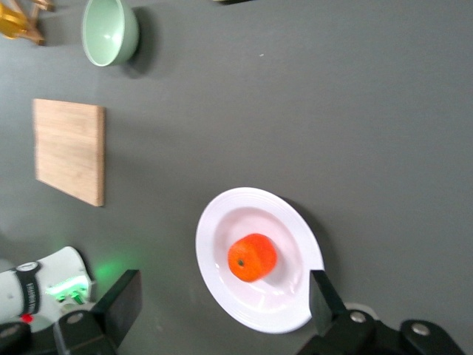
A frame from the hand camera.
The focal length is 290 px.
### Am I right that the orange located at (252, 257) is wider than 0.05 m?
Yes.

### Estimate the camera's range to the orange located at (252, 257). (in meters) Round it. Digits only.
0.39

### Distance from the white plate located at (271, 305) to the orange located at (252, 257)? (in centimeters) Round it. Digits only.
9

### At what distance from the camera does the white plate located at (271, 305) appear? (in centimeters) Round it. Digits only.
42

